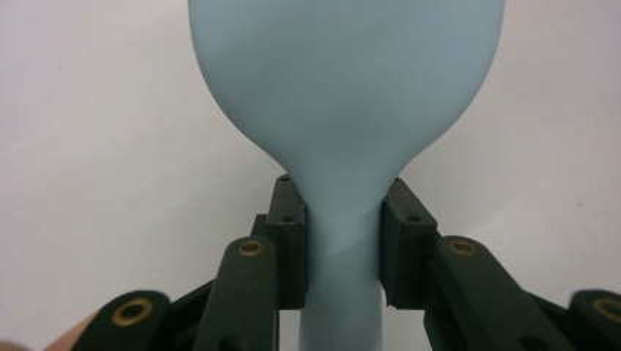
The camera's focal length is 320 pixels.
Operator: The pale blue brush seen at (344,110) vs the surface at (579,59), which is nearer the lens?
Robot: pale blue brush seen at (344,110)
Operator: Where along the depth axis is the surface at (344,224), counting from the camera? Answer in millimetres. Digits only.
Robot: 84
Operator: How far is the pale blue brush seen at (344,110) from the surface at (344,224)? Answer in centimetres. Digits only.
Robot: 3.0
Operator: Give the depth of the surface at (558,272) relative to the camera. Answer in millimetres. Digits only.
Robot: 154
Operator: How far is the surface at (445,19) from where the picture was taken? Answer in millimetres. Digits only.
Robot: 65
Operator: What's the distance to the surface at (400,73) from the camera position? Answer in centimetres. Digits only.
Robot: 6.9
